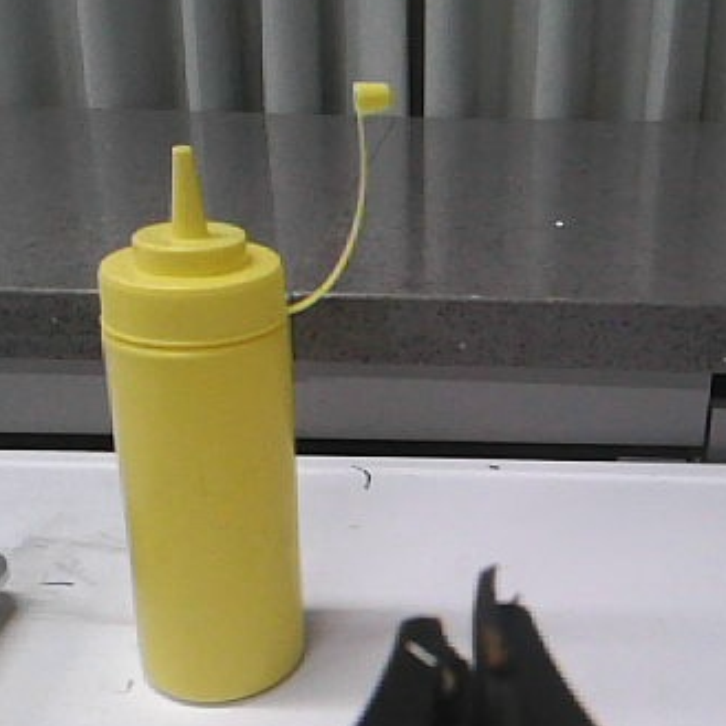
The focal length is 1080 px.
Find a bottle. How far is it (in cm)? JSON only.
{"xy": [197, 347], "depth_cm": 35.3}
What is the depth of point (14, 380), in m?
0.60
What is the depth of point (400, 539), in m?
0.53
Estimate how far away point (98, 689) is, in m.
0.42
